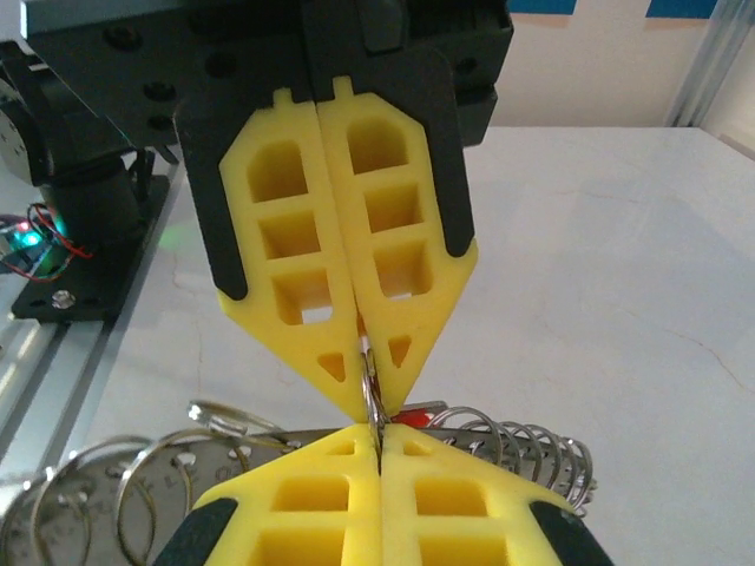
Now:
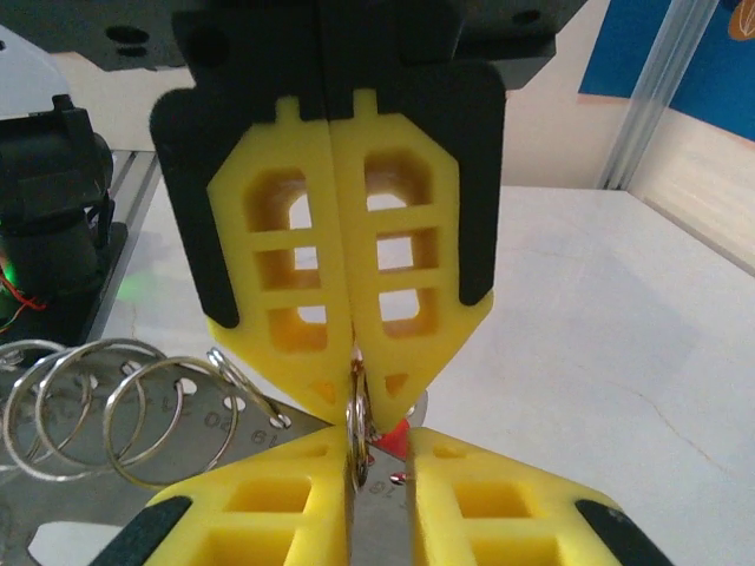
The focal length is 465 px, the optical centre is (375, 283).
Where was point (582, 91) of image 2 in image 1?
[650, 14]
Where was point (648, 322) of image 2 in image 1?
[715, 268]
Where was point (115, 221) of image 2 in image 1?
[156, 173]
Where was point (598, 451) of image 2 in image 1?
[648, 400]
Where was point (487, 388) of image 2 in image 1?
[529, 335]
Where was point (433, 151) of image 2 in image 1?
moved
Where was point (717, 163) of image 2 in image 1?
out of view
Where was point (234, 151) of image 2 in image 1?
moved
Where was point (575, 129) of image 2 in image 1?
[640, 59]
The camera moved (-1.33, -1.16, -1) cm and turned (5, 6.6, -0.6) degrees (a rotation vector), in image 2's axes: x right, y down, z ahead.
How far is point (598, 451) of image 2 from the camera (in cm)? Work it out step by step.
Match in image 1: (648, 400)
Lens distortion: small
With the camera's turn undone = (648, 400) rotated by (-5, -6.6, 0.6) degrees = (585, 439)
Parallax in x = 585 - 598 = -13 px
Pixels from centre = 585 - 375 = 210 px
Depth = (focal length × move right - pixels from centre × move ahead) / parallax = (465 × (-1.33) - 210 × (-1)) / (-13) = (-618.45 - (-210)) / (-13) = -408.45 / (-13) = 31.4 cm
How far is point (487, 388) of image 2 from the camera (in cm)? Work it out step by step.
Match in image 1: (529, 335)
Lens distortion: small
With the camera's turn undone = (529, 335) rotated by (-5, -6.6, 0.6) degrees = (472, 376)
Parallax in x = 472 - 487 = -15 px
Pixels from centre = 472 - 375 = 97 px
Depth = (focal length × move right - pixels from centre × move ahead) / parallax = (465 × (-1.33) - 97 × (-1)) / (-15) = (-618.45 - (-97)) / (-15) = -521.45 / (-15) = 34.8 cm
